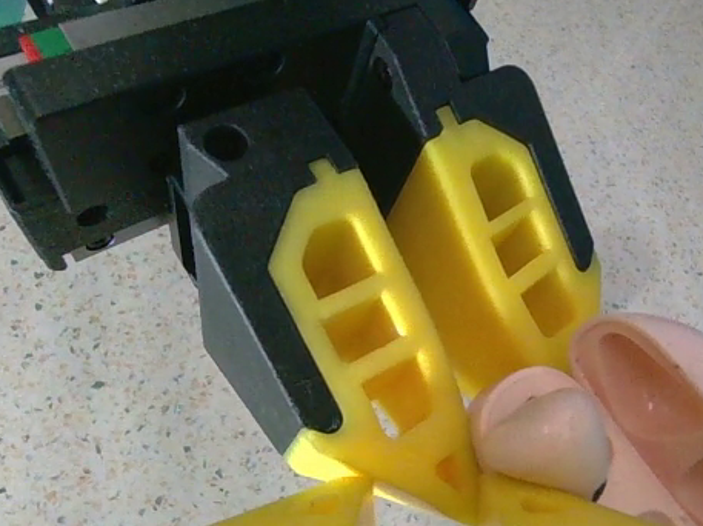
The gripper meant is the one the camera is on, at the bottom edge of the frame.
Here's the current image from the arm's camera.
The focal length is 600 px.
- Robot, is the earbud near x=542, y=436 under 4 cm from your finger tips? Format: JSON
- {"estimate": true}
